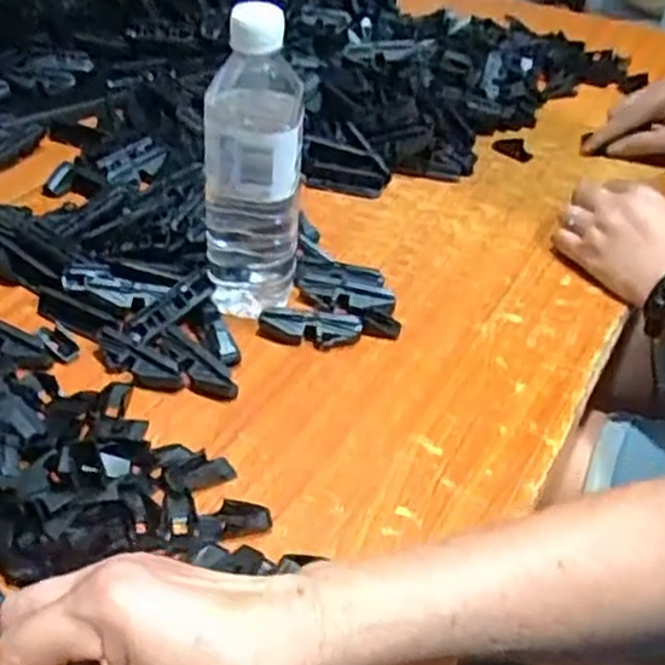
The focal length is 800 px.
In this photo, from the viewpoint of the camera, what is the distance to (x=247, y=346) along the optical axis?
22.62 inches

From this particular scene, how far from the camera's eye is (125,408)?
50.5 cm

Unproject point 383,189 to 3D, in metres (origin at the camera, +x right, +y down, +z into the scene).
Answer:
(0.047, -0.134, 0.761)

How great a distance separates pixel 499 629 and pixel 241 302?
1.159 feet

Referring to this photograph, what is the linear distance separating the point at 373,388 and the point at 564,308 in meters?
0.186

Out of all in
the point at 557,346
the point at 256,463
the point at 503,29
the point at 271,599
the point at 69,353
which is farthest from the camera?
the point at 503,29

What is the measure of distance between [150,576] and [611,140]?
28.10 inches

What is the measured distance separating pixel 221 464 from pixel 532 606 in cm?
21.9

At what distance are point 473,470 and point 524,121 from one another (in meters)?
0.512

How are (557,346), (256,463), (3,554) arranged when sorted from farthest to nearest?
(557,346), (256,463), (3,554)

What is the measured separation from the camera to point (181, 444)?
0.490 m

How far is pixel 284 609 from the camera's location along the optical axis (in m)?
0.299

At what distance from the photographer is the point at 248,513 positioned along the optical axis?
1.465ft

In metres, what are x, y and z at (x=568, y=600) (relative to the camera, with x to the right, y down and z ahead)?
(0.094, 0.107, 0.319)

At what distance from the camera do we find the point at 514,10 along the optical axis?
1.142 metres

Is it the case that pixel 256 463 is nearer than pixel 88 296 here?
Yes

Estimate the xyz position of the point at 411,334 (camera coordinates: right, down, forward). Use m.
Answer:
(0.058, 0.002, 0.600)

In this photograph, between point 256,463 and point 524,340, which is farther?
point 524,340

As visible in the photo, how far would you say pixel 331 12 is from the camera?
97.8 centimetres

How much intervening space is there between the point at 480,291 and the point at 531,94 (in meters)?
0.386

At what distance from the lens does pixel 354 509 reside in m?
0.466

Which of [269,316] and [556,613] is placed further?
[269,316]

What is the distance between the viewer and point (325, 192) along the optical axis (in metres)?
0.757
